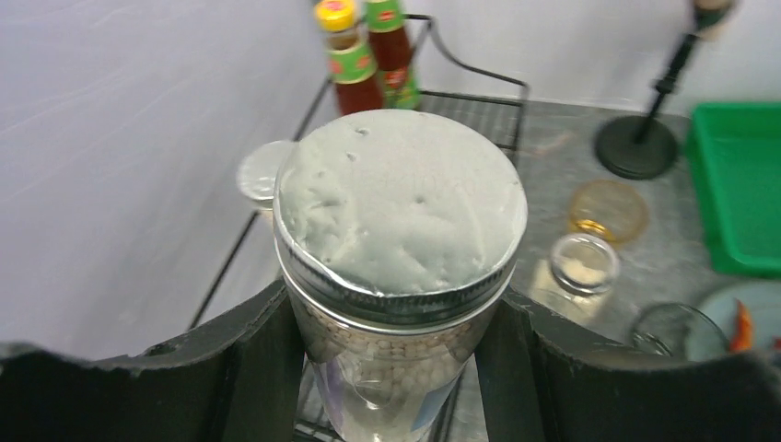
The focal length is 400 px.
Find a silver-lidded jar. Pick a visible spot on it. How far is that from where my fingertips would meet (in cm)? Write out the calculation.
Where the fingertips would meet: at (390, 273), depth ≈ 14.9 cm
Silver-lidded jar: at (400, 198), depth ≈ 8.8 cm
Ahead = object depth - fingertip depth = 8.8 - 14.9 = -6.1 cm
Right of the fingertips ≈ 0.3 cm
Down from the fingertips ≈ -2.5 cm
Straight-line distance = √(ahead² + right² + down²) = √((-6.1)² + 0.3² + (-2.5)²) = 6.6 cm
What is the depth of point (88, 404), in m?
0.040
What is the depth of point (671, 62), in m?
0.466
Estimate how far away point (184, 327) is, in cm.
47.9
